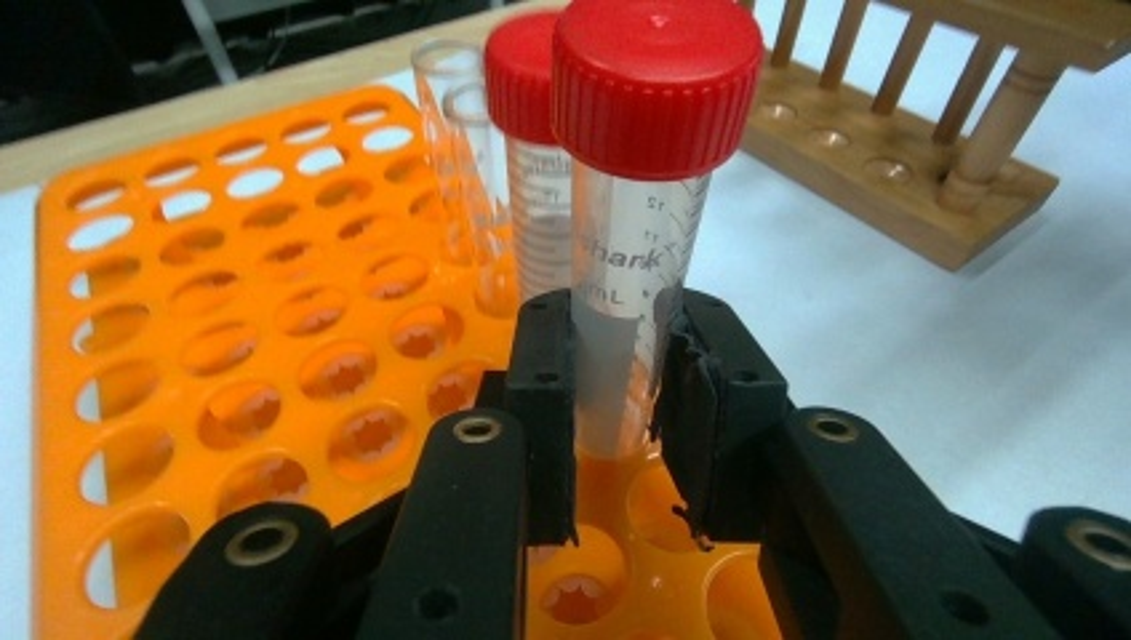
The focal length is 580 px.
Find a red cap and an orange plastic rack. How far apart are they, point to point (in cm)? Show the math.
Red cap: pixel (657, 60), depth ≈ 4.7 cm
Orange plastic rack: pixel (268, 337), depth ≈ 14.1 cm
Difference in the image plane ≈ 8.4 cm
Depth difference = 14.1 − 4.7 = 9.4 cm
Total distance = √(difference in the image plane² + depth difference²) = √(8.4² + 9.4²) = 12.6 cm
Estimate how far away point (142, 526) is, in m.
0.111
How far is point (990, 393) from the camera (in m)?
0.183
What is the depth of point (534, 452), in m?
0.074
